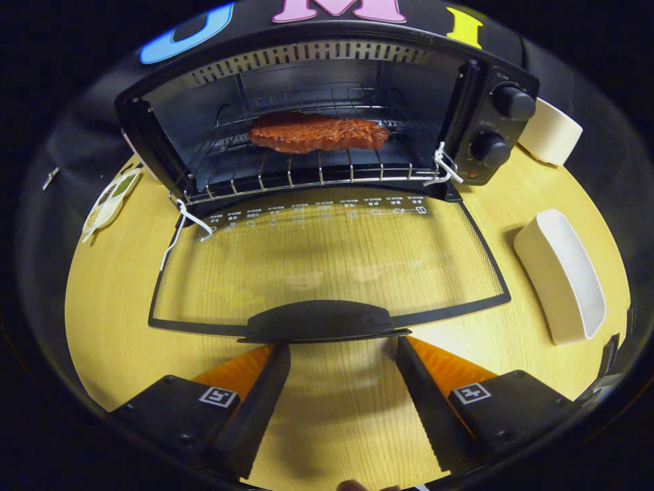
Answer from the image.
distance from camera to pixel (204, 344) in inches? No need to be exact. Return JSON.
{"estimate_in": 6}
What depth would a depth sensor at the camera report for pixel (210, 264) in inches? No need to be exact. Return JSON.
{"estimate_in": 8}
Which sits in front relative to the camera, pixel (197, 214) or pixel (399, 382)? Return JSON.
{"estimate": "pixel (399, 382)"}
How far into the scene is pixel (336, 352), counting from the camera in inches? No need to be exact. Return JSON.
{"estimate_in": 6}
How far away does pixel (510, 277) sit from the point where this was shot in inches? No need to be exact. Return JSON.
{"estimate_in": 6}
